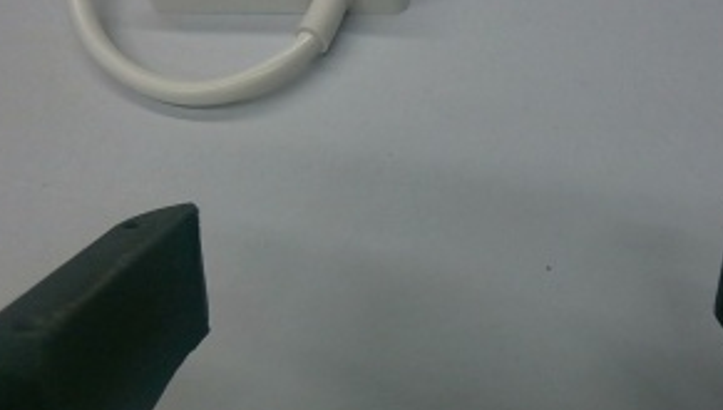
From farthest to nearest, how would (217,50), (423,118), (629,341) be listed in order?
(217,50) > (423,118) > (629,341)

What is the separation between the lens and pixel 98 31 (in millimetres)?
172

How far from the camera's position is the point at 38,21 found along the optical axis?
0.192m

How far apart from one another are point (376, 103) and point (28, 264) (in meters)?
0.099

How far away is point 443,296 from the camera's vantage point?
0.400 feet

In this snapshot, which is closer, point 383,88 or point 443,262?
point 443,262

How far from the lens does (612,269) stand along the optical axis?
11.8cm

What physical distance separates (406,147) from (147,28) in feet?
0.328

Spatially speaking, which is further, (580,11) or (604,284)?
(580,11)

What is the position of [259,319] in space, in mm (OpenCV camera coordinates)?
(-23, 26, 127)

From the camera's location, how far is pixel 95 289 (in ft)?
0.221

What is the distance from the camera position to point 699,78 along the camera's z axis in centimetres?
13.8

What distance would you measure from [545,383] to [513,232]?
3.5cm

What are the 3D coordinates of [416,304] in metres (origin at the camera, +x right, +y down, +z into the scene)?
(0.013, 0.022, 0.122)

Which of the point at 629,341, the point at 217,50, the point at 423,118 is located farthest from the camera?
the point at 217,50

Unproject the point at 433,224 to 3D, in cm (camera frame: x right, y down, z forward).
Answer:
(1.8, 0.5, 13.1)

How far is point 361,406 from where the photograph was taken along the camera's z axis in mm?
114

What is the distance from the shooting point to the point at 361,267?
0.129 m

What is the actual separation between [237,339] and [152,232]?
53 mm

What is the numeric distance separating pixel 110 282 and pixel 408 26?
12.3cm

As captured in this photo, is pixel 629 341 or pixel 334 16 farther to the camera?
pixel 334 16

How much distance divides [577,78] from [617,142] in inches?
0.92

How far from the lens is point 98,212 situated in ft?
0.488
